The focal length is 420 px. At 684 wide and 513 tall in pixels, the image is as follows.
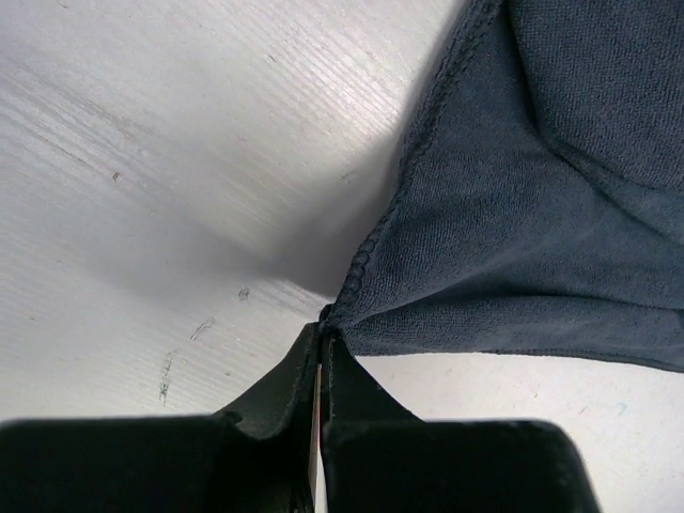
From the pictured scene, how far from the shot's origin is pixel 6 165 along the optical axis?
4.87 inches

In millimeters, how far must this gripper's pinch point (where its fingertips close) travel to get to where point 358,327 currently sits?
20

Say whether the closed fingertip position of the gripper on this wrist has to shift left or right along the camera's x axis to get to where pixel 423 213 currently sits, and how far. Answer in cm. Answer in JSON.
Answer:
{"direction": "right", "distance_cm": 3.7}

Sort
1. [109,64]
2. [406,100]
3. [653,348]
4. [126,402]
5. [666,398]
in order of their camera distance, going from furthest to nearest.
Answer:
[666,398]
[653,348]
[126,402]
[406,100]
[109,64]

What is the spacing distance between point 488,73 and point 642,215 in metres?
0.098

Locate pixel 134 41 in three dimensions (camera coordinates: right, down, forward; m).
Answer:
(-0.063, -0.064, 0.120)

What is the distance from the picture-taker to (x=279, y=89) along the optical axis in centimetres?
13.7

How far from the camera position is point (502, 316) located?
0.183 m

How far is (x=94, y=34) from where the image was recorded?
0.383 feet

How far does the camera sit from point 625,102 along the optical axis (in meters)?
0.152

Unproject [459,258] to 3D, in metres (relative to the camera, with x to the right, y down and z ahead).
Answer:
(0.043, -0.001, 0.163)

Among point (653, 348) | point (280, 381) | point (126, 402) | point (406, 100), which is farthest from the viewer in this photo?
point (653, 348)

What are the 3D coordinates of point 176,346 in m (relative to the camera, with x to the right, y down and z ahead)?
(-0.069, 0.035, 0.166)

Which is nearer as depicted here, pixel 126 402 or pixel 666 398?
pixel 126 402

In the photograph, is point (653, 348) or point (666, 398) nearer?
point (653, 348)

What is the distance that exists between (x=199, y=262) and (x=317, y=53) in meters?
0.084

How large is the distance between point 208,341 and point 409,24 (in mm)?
140

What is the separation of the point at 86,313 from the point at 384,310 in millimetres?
110

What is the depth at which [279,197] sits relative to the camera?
0.152 meters

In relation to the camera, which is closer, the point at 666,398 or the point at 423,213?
the point at 423,213

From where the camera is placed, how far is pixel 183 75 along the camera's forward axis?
127 millimetres

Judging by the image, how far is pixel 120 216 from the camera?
13.9 cm

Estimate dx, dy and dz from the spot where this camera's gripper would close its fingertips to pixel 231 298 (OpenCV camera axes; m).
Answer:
(-0.038, -0.009, 0.016)

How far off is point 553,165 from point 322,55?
0.102 m

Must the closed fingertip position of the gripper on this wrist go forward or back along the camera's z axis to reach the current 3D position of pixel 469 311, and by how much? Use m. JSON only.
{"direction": "forward", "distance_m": 0.030}

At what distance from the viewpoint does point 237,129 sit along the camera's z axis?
0.454 feet

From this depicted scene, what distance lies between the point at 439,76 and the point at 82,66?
0.373 ft
